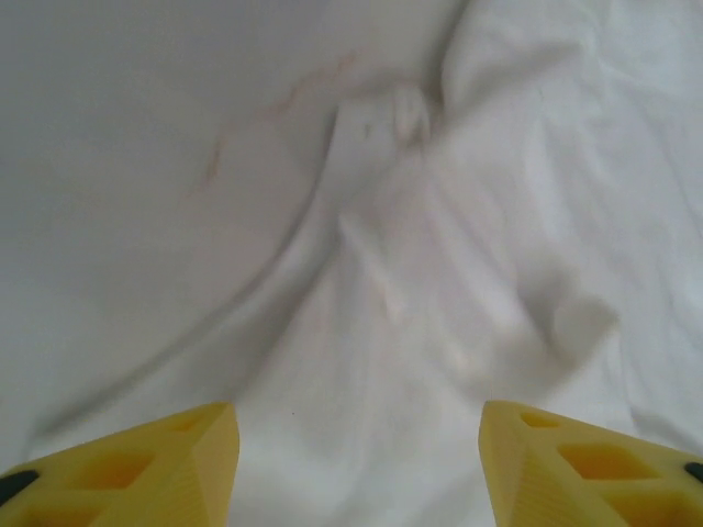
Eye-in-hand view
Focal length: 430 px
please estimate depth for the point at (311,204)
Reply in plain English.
Maybe 16 cm.
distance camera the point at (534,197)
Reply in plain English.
21 cm.
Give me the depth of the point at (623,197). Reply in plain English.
Roughly 25 cm.
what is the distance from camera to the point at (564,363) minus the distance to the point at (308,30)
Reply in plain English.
Estimated 5 cm.
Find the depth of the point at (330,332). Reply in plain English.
17 cm.
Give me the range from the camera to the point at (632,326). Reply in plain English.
About 24 cm from the camera.
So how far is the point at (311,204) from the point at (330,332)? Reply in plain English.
My estimate is 5 cm.
